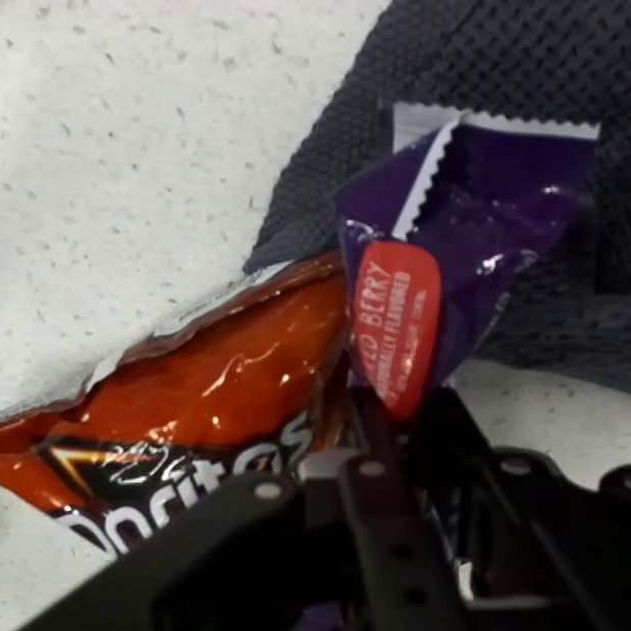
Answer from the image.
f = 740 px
Longest visible extent of the purple wrapper? Answer: 52 mm
Is the breadth of the purple wrapper smaller than 20 mm? Write 1 for yes and 0 for no. Answer: 0
How far away from the viewer does the purple wrapper sit? Answer: 138 mm
